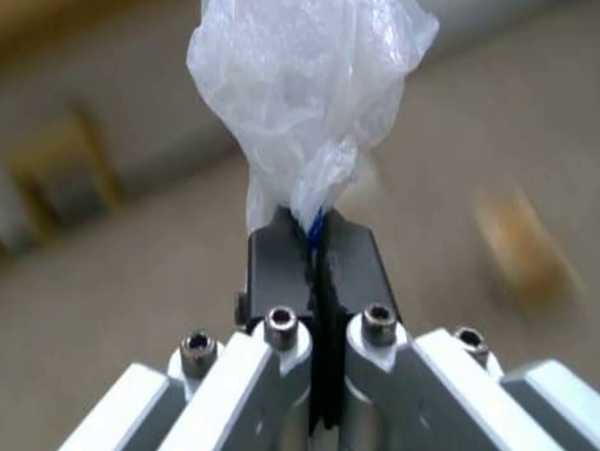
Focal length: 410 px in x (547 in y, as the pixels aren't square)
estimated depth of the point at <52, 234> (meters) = 1.828
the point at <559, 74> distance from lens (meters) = 1.511
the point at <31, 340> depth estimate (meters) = 1.222
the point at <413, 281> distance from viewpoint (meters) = 0.848
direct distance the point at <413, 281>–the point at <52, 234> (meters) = 1.691
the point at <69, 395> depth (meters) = 0.912
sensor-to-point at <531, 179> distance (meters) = 1.012
